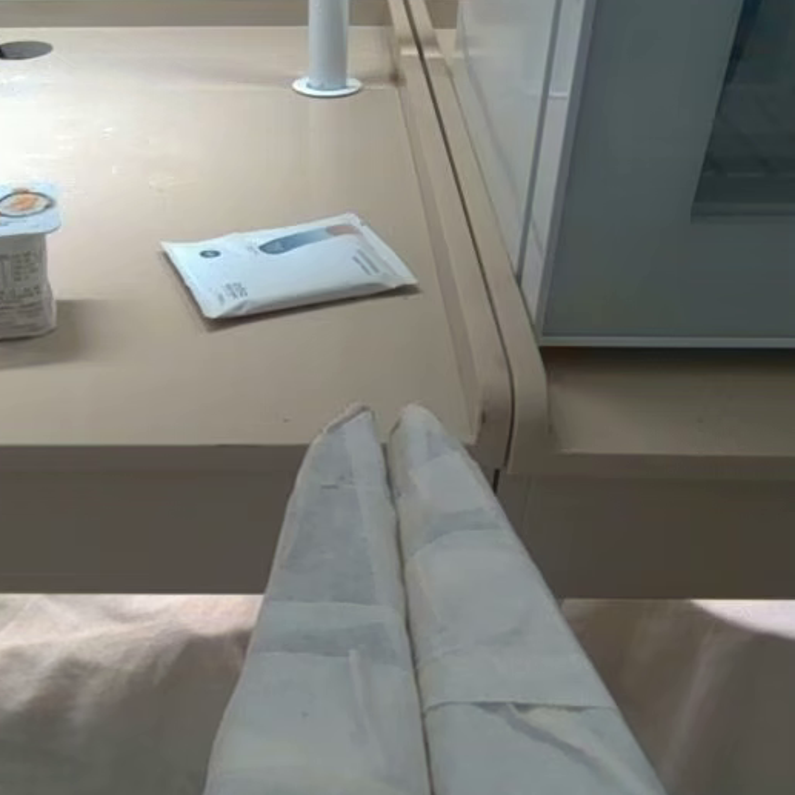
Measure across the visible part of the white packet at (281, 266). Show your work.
Real size ≈ 12.3 cm
Edges: (185, 282), (391, 249)
Size in the image = √((391 - 185)² + (282 - 249)²) = 209 px
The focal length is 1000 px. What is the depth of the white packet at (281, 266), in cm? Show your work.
Distance = focal length · real size / size in the image = 1000 · 12.3 / 209 = 58.9 cm
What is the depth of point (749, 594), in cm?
52.0
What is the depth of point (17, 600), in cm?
79.2
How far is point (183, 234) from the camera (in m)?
0.615
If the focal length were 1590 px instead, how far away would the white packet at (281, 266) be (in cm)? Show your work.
Distance = focal length · real size / size in the image = 1590 · 12.3 / 209 = 93.6 cm
